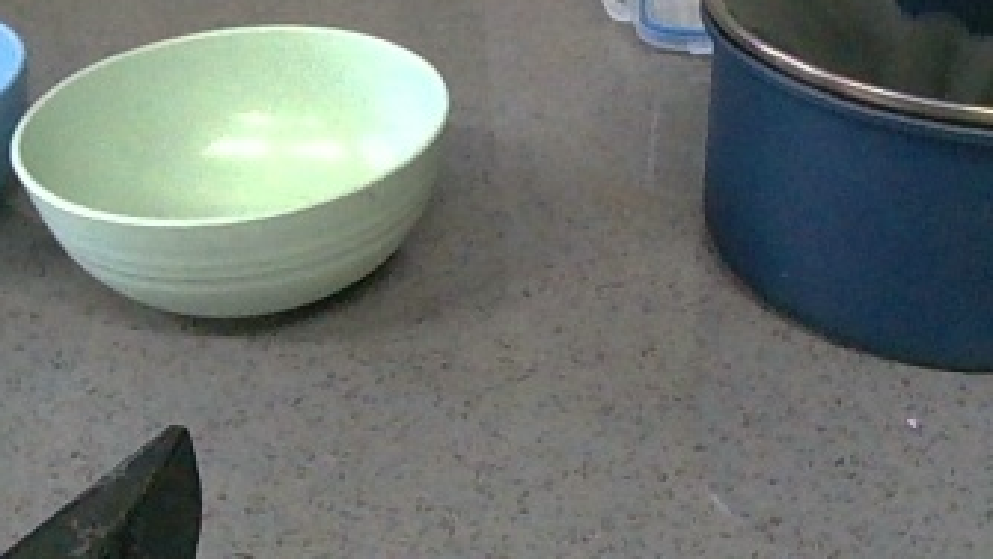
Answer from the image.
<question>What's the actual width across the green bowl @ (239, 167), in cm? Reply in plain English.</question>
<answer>The width of the green bowl @ (239, 167) is 12.1cm.</answer>
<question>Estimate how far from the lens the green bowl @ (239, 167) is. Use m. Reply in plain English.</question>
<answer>From where the picture was taken, the green bowl @ (239, 167) is about 0.417m away.</answer>
